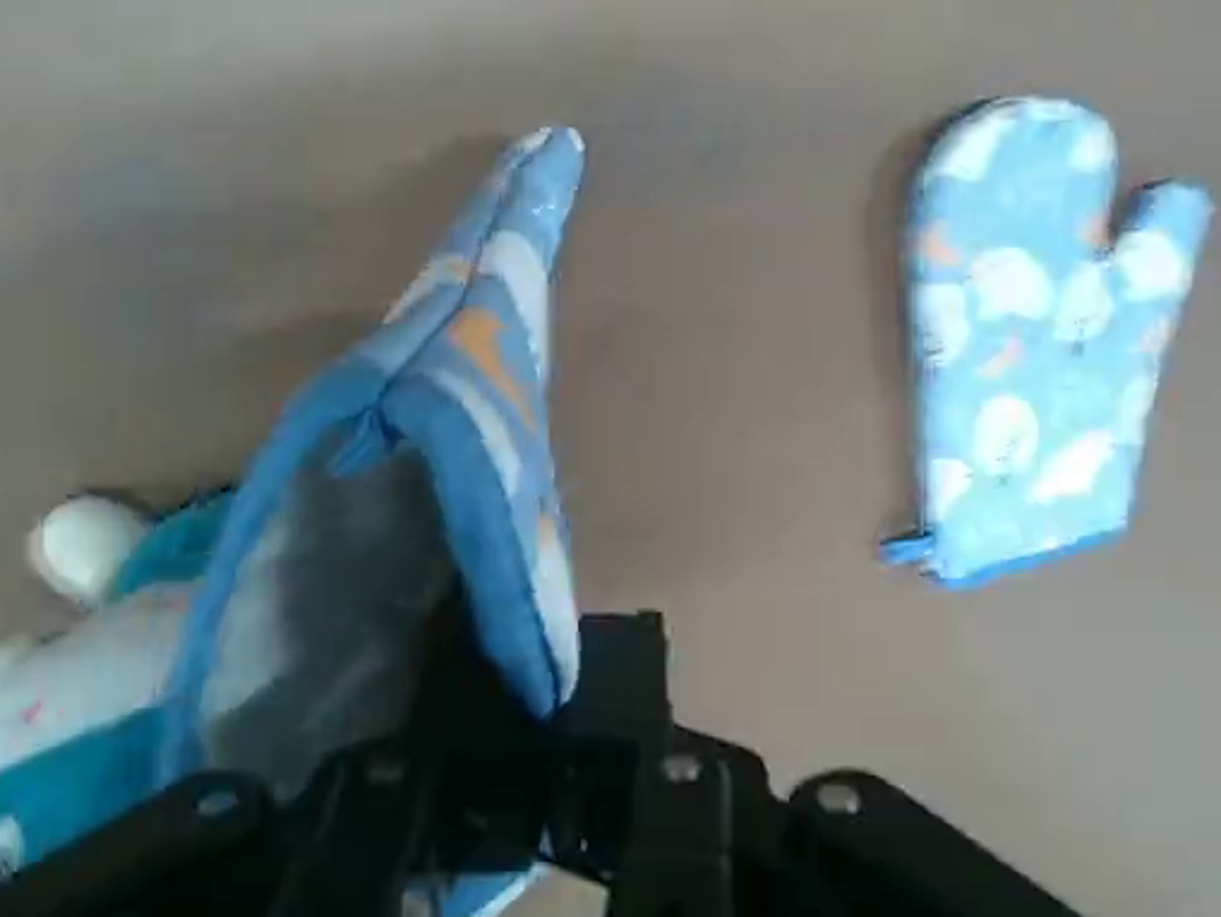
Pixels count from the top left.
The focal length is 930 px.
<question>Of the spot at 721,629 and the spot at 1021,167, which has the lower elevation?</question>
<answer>the spot at 721,629</answer>
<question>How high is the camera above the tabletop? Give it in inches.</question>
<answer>15.3 in</answer>
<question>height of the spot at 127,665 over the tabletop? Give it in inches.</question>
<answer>5.8 in</answer>
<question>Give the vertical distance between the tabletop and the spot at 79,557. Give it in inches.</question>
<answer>1.2 in</answer>
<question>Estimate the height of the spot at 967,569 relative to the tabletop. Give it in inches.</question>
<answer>0.8 in</answer>
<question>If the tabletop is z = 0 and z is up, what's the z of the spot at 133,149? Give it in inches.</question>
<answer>0.0 in</answer>
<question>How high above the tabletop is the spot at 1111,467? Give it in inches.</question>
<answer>0.7 in</answer>
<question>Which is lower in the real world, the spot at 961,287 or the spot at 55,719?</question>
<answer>the spot at 961,287</answer>
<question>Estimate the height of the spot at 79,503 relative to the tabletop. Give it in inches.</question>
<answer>0.6 in</answer>
